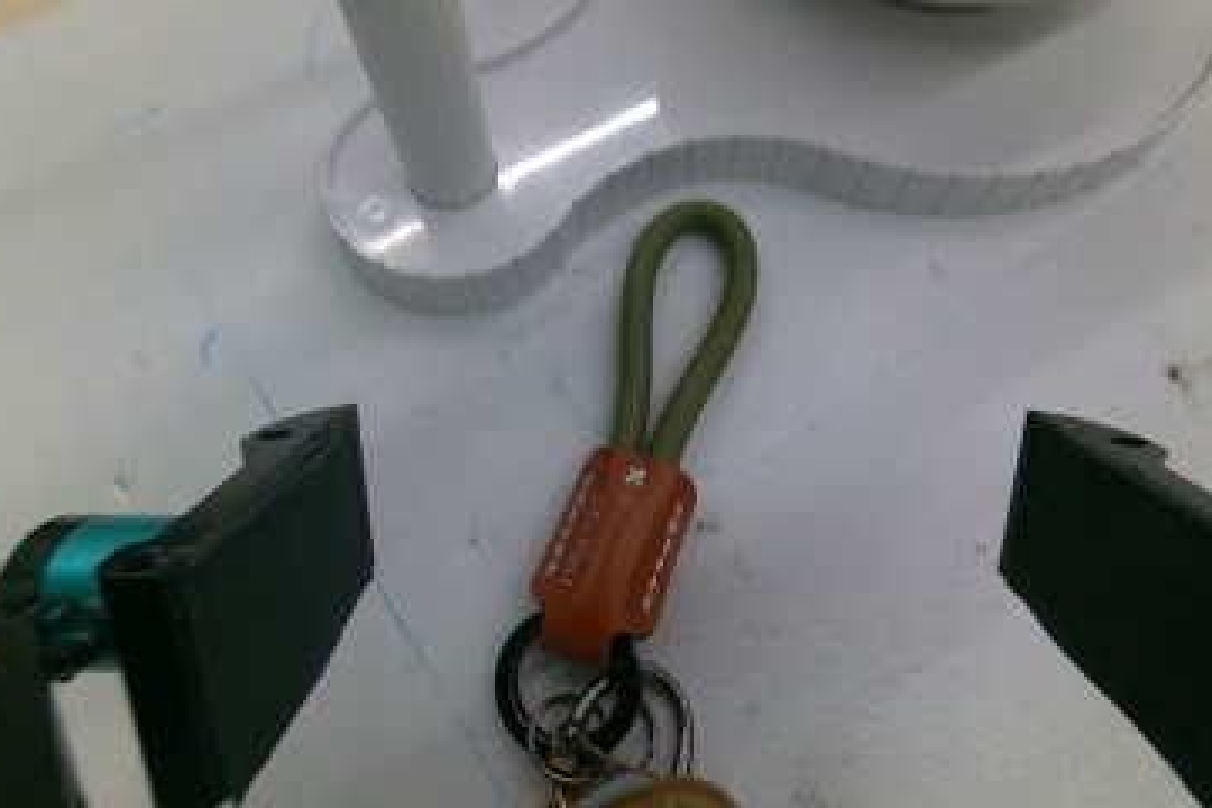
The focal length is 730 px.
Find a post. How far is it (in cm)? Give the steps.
Pixel: (422, 102)
Edges: (382, 111), (477, 75)
Size in the image = sqrt((477 - 382)**2 + (111 - 75)**2) = 102 px
True size ~ 1.9 cm
Distance from the camera = focal length * true size / size in the image = 730 * 1.9 / 102 = 13.6 cm
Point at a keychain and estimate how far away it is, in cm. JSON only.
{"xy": [614, 543], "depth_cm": 13.7}
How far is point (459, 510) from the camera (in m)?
0.152
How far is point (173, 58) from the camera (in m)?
0.193
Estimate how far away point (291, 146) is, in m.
0.183
